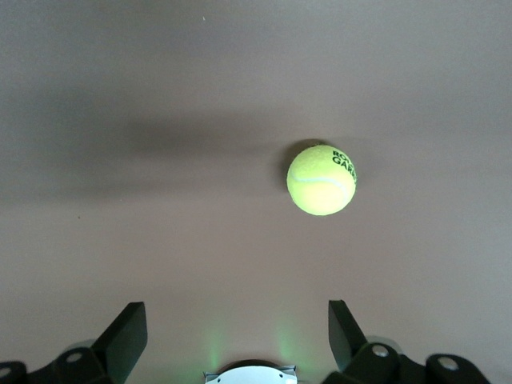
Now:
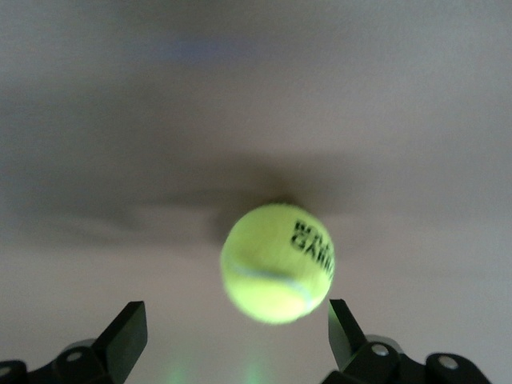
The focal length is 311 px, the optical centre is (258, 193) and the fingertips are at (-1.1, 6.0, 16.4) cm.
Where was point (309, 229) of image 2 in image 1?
[340, 154]
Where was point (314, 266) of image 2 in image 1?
[347, 172]
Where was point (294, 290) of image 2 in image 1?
[336, 187]
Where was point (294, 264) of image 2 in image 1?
[336, 172]
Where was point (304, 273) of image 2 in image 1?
[341, 178]
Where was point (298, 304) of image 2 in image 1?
[339, 196]
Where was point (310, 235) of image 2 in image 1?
[342, 157]
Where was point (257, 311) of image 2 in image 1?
[314, 204]
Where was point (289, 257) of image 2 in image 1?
[332, 167]
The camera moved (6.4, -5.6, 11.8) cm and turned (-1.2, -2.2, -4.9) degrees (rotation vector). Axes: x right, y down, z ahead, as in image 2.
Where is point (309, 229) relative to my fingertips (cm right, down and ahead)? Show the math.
Match in image 1: (340, 154)
Lens distortion: small
Corrected for the turn = (340, 154) rotated by (1.2, 2.2, 4.9) degrees = (357, 155)
Disparity in y = 155 - 229 = -74 px
Pixels from centre = 155 - 193 = -38 px
Depth = (focal length · move down - pixels from centre · move ahead) / disparity = (311 · (-5.6) - (-38) · 11.8) / (-74) = (-1741.6 - (-448.4)) / (-74) = -1293.2 / (-74) = 17.5 cm
Right of the camera = (x - centre x) · depth / focal length = (309 - 258) · 17.5 / 311 = 2.9 cm
Down from the camera = (y - centre y) · depth / focal length = (229 - 193) · 17.5 / 311 = 2.0 cm
Offset = (right, down, depth) - fingertips = (2.9, 2.0, 17.5) - (-1.1, 6.0, 16.4) = (4.0, -4.0, 1.1) cm
Would closing now pinch that exact spot? no
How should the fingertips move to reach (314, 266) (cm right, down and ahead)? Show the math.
Match in image 1: (347, 172)
Lens distortion: small
Corrected for the turn = (347, 172) rotated by (1.2, 2.2, 4.9) degrees = (362, 173)
Disparity in y = 173 - 266 = -93 px
Pixels from centre = 173 - 193 = -20 px
Depth = (focal length · move down - pixels from centre · move ahead) / disparity = (311 · (-5.6) - (-20) · 11.8) / (-93) = (-1741.6 - (-236)) / (-93) = -1505.6 / (-93) = 16.2 cm
Right of the camera = (x - centre x) · depth / focal length = (314 - 258) · 16.2 / 311 = 2.9 cm
Down from the camera = (y - centre y) · depth / focal length = (266 - 193) · 16.2 / 311 = 3.8 cm
Offset = (right, down, depth) - fingertips = (2.9, 3.8, 16.2) - (-1.1, 6.0, 16.4) = (4.0, -2.2, -0.2) cm
Would closing now pinch that exact spot? no
